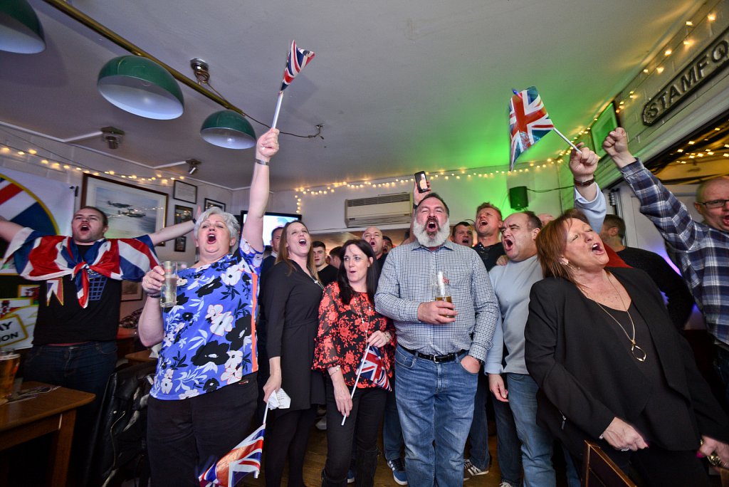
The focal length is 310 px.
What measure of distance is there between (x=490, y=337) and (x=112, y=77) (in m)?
2.73

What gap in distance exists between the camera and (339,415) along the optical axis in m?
1.67

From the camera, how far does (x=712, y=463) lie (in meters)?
1.17

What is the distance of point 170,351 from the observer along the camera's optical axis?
55.0 inches

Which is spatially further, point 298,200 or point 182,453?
point 298,200

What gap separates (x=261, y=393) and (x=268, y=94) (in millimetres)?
2712

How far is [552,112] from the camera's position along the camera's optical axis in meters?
3.55

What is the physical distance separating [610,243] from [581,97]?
174 cm

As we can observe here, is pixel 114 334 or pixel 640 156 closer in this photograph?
pixel 114 334

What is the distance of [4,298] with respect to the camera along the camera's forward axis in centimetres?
330

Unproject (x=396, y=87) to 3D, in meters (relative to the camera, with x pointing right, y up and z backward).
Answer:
(0.32, 1.52, -2.99)

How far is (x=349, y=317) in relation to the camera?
6.00 ft

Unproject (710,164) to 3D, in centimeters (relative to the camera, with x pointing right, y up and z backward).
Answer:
(360, 83, -318)

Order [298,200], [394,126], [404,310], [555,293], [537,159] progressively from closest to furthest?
[555,293] → [404,310] → [394,126] → [537,159] → [298,200]

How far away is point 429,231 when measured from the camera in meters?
1.85

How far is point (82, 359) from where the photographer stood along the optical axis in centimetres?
219

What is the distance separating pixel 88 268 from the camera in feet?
7.45

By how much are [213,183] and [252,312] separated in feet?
17.1

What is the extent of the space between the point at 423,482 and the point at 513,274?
50.7 inches

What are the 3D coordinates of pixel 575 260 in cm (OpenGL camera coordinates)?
(97, -8, -141)

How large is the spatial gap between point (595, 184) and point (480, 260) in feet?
2.31

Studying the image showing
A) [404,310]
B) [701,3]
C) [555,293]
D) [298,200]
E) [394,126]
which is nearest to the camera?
[555,293]

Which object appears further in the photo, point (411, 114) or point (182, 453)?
point (411, 114)
